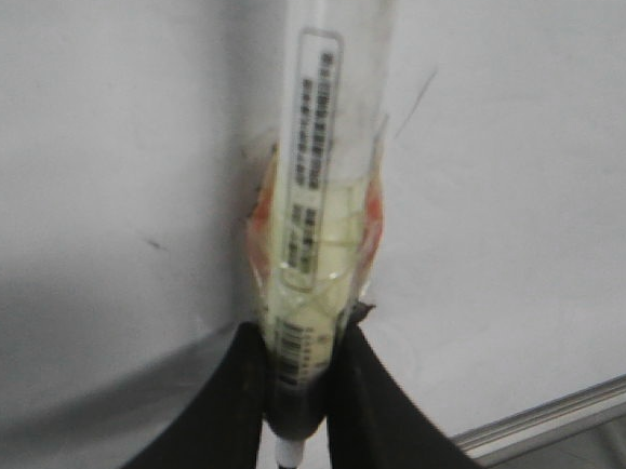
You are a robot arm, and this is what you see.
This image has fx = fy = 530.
Depth of the surface at (498, 160) from the viewer? I need it in cm. Roughly is fine. Leave out the unit.
=> 13
camera to the surface at (458, 232) distance pls
I need it in cm. Roughly is fine. Leave out the unit.
=> 14
Checking: how far is the surface at (498, 160) from the surface at (625, 385)? I need it in cm. Roughly is fine. Leave out the unit.
=> 14
